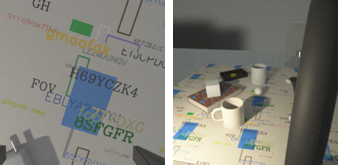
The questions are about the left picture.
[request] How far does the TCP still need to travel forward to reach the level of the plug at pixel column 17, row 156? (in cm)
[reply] Approximately 6.1cm
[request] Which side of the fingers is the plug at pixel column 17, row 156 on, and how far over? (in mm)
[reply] Left by 65mm
